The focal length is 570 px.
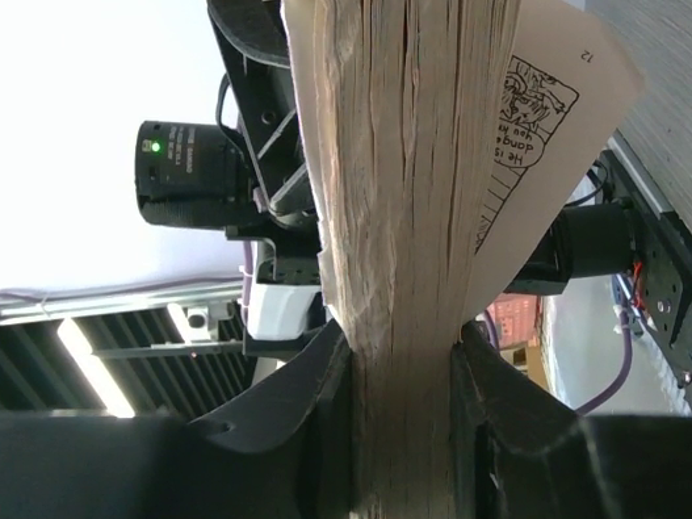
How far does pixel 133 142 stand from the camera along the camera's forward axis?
75.7 cm

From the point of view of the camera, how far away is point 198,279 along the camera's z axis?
87.8 cm

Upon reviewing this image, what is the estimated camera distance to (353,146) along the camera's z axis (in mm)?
104

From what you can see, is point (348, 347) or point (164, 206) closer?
point (348, 347)

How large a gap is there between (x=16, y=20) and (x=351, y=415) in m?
0.751

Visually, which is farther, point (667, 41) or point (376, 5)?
point (667, 41)

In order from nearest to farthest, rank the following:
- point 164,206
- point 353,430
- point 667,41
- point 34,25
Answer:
point 353,430
point 164,206
point 667,41
point 34,25

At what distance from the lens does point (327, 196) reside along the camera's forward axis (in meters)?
0.111

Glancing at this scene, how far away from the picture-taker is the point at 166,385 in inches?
109.30

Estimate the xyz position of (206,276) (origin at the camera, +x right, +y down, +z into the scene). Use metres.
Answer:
(-0.204, 0.025, 0.880)

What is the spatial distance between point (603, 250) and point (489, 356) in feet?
1.262

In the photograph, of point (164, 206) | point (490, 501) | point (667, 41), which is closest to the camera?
point (490, 501)

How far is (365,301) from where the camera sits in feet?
0.370

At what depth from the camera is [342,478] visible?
105 millimetres

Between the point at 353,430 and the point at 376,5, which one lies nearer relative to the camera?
the point at 376,5

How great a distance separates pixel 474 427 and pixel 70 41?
2.482 feet

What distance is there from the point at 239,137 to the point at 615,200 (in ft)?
1.049

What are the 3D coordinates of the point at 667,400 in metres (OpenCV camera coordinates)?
(0.263, 0.115, 0.435)

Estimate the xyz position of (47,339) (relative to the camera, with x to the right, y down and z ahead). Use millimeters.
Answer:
(-1166, 316, 2396)

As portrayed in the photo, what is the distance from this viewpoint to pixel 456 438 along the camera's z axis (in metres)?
0.110

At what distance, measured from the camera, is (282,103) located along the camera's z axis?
24.1 cm

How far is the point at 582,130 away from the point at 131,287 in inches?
33.64

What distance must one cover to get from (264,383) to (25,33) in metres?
0.752
